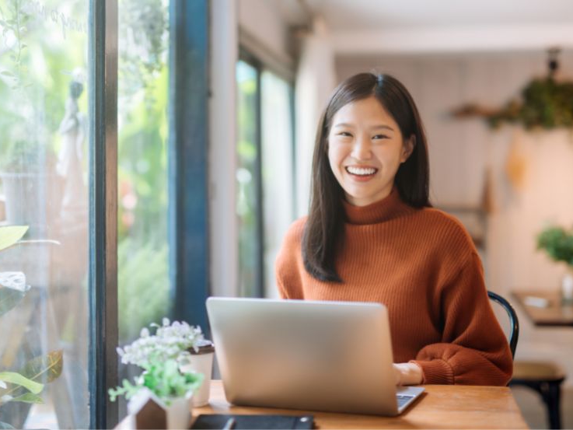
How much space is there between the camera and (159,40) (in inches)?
110

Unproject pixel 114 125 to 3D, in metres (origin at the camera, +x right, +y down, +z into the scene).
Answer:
(-0.44, -0.23, 2.03)

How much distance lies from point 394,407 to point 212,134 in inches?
79.7

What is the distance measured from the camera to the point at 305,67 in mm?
5204

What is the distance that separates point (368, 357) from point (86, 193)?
956mm

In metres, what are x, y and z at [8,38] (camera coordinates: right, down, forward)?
(-0.56, -0.35, 1.60)

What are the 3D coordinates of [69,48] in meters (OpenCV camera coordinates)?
(-0.51, -0.39, 1.88)

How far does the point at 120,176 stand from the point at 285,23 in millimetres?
2991

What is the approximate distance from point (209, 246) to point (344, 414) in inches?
74.8

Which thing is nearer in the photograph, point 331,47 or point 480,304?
point 480,304

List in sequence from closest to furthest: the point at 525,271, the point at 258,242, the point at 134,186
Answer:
the point at 134,186
the point at 258,242
the point at 525,271

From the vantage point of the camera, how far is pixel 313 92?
16.8 feet

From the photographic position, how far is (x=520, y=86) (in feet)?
20.4

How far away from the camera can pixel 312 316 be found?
4.29ft

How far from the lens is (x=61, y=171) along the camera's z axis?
1891 millimetres

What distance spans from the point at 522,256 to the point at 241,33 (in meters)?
3.30

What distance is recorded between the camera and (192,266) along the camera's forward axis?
3.18m

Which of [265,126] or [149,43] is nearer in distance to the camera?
[149,43]

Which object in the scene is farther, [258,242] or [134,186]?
[258,242]

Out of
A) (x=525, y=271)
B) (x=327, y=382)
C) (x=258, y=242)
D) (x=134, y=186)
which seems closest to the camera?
(x=327, y=382)

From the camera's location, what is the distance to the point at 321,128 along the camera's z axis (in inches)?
71.8

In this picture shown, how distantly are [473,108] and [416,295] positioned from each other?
4.72 m

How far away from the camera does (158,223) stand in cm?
291
